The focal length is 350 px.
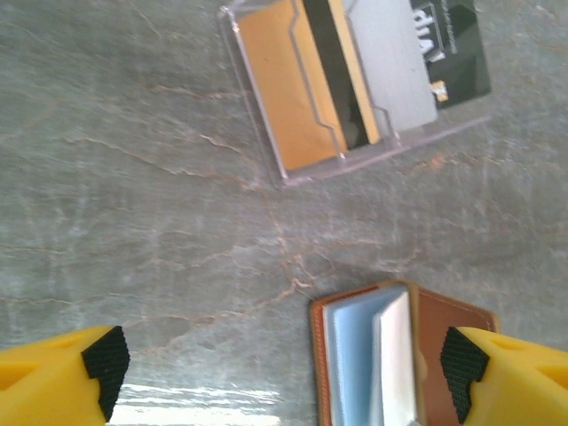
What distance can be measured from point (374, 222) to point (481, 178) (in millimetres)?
125

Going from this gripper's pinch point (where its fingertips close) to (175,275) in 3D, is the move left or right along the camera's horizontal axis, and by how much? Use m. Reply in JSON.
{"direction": "left", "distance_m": 0.057}

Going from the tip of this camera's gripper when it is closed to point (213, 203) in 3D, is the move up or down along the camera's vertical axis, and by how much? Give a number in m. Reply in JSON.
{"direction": "up", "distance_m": 0.040}

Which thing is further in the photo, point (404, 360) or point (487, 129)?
point (487, 129)

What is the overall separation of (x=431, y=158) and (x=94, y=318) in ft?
0.82

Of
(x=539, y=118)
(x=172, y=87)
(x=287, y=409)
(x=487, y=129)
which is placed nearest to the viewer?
(x=172, y=87)

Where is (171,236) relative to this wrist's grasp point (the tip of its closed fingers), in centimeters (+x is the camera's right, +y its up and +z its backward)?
(-5.8, 2.3, -9.1)

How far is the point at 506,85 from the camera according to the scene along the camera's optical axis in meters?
0.31

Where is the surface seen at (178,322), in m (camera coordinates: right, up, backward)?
(-0.054, -0.058, -0.187)

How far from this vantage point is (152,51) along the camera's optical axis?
0.18 meters

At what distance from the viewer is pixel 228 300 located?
0.20 metres

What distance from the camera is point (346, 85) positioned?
0.603ft

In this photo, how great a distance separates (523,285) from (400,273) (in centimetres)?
16.2

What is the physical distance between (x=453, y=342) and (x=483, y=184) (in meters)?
0.26

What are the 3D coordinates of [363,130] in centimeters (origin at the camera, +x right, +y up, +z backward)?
(4.5, 4.5, -18.8)

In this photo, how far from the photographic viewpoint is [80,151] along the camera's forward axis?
6.48 inches

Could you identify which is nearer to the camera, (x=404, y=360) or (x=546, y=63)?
(x=404, y=360)

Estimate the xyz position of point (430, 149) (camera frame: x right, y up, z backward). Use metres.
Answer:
(0.118, 0.050, -0.271)

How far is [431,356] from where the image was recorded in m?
0.25

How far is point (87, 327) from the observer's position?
16.7 centimetres

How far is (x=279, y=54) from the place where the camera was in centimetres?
18.7

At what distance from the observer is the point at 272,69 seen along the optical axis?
0.622ft

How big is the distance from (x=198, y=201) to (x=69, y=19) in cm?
10.4

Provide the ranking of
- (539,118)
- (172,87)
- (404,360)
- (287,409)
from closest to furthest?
1. (172,87)
2. (287,409)
3. (404,360)
4. (539,118)

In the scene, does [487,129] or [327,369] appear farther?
[487,129]

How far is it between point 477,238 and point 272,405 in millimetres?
218

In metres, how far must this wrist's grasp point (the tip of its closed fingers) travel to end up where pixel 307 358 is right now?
0.14
